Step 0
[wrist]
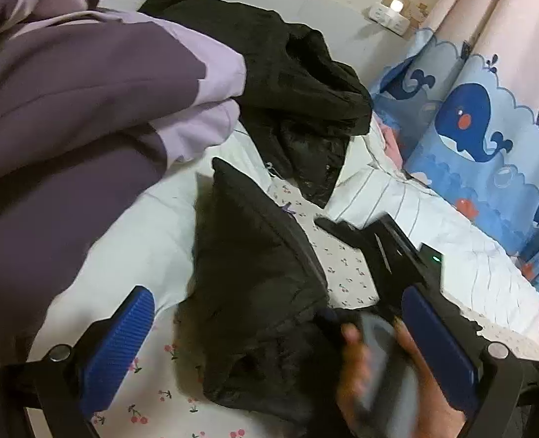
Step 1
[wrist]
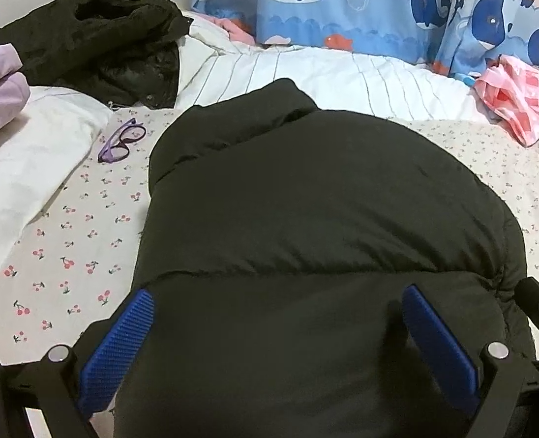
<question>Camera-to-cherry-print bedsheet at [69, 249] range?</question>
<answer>11.3 inches</answer>
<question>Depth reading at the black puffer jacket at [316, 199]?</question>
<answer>6.1 inches</answer>
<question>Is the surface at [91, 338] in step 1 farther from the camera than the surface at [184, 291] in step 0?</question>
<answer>no</answer>
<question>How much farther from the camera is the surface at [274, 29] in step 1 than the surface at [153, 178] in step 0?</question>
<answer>25.1 inches</answer>
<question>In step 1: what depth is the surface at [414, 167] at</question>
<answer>7.0 inches</answer>
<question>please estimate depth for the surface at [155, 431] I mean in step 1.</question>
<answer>3.3 inches</answer>
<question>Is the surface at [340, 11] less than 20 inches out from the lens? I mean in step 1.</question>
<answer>no</answer>
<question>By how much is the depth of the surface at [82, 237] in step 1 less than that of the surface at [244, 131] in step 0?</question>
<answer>7.4 inches</answer>
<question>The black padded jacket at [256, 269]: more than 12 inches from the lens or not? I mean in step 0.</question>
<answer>no</answer>
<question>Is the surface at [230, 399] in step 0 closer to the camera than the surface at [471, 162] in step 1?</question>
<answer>yes</answer>
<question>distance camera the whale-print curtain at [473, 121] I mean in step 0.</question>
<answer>29.9 inches</answer>
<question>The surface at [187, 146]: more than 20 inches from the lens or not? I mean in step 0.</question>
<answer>no</answer>
